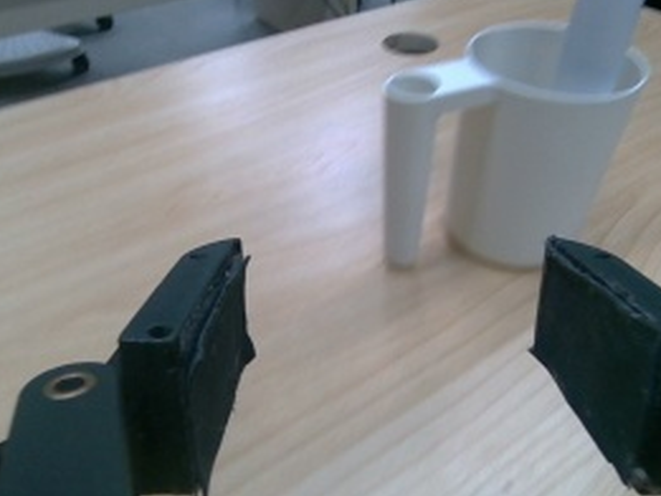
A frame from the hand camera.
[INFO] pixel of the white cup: (543, 155)
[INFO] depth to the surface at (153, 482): 3 in
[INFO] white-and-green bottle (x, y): not in frame
